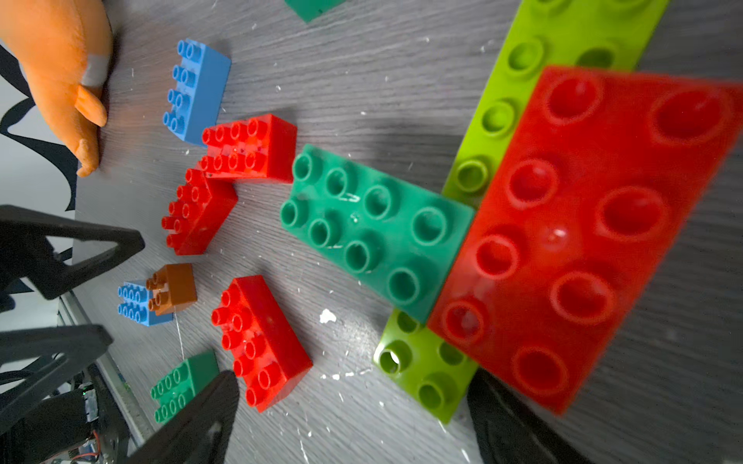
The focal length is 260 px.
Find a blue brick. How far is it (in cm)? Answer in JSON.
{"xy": [199, 74], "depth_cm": 18.2}
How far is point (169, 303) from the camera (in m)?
0.205
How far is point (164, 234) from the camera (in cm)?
26.2
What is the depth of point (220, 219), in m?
0.195
